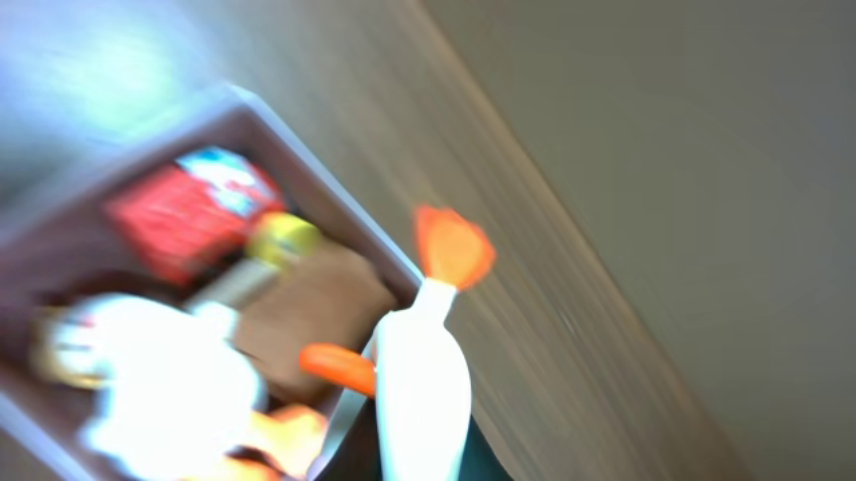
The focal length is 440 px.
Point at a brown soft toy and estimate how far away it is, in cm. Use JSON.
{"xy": [325, 302], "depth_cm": 26.4}
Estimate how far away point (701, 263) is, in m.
0.425
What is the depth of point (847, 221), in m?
0.327
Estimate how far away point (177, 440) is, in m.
0.217
